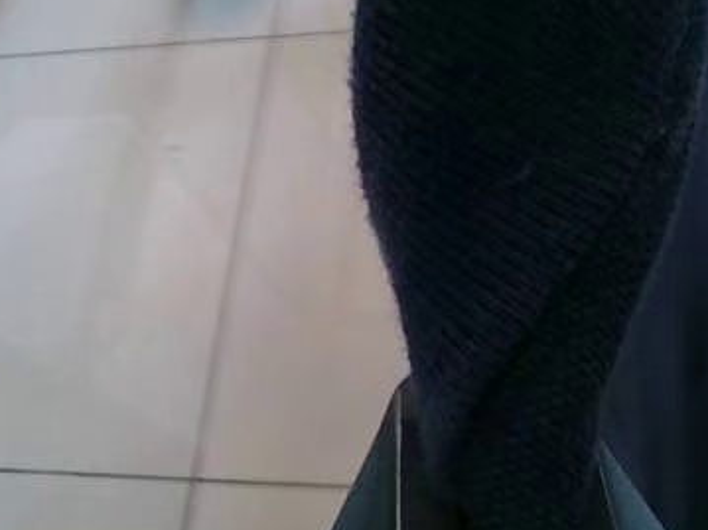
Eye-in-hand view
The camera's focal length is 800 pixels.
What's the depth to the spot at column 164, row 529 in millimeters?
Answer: 834 millimetres
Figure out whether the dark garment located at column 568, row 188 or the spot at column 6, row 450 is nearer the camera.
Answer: the dark garment located at column 568, row 188
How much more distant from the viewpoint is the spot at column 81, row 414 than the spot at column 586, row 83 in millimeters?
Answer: 850 millimetres
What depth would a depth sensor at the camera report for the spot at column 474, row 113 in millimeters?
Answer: 61 millimetres
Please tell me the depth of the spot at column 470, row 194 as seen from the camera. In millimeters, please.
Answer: 62 millimetres
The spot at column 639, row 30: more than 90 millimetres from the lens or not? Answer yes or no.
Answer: no
